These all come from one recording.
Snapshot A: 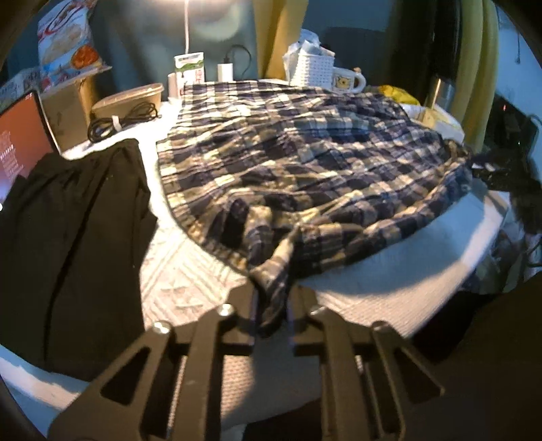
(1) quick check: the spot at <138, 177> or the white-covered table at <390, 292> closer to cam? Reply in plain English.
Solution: The white-covered table at <390, 292> is the nearer one.
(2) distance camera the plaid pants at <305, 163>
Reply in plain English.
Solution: Looks like 21.4 centimetres.
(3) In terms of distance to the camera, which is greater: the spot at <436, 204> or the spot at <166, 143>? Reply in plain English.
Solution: Probably the spot at <166, 143>.
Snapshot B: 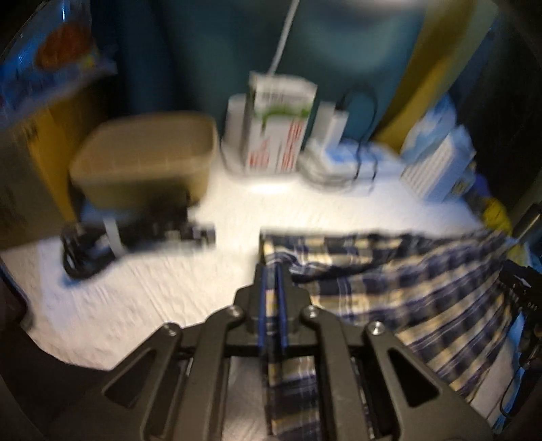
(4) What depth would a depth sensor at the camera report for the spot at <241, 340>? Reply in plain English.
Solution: Looks like 6.7 centimetres.
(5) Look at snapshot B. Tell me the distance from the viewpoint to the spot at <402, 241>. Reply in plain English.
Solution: 19.6 centimetres from the camera.
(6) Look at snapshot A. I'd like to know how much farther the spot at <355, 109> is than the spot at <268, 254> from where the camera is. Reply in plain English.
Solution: The gap is 17.3 centimetres.
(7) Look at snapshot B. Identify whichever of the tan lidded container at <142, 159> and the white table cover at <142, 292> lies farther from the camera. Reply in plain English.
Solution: The tan lidded container.
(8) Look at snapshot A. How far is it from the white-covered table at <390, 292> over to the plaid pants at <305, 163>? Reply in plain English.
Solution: The distance is about 15.1 centimetres.
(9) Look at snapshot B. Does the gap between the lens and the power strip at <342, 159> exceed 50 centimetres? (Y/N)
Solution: N
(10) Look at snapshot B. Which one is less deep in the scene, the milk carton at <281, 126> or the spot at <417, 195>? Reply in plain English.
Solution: The milk carton at <281, 126> is the nearer one.
